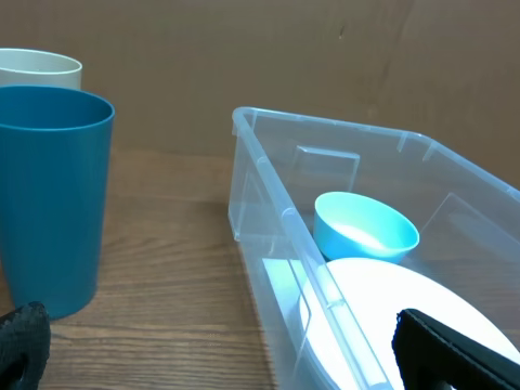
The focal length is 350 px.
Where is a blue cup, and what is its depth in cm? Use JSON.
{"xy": [364, 229], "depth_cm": 44.1}
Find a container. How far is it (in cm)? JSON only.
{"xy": [491, 250], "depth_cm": 38.2}
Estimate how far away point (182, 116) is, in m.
0.59
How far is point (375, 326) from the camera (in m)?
0.32
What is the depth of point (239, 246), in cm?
41.3
